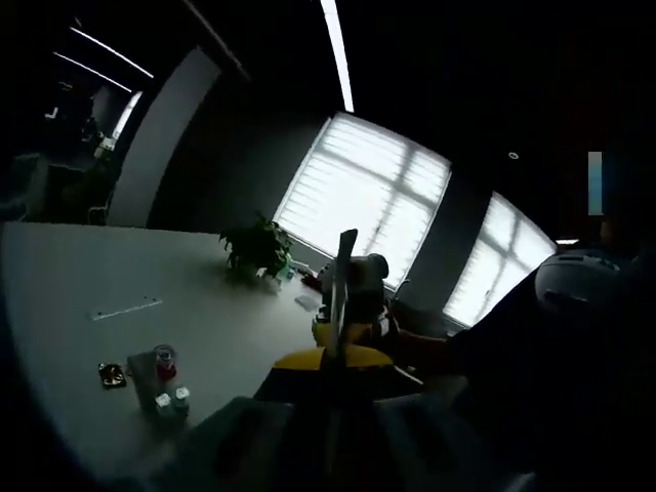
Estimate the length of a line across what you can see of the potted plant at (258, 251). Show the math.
Physical size ≈ 30.2 cm
Endpoints: (246, 227), (271, 277)
Apparent size = √((271 - 246)² + (277 - 227)²) = 56 px
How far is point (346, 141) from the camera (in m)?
2.58
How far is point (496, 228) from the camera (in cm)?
228.9
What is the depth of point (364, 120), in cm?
253.4
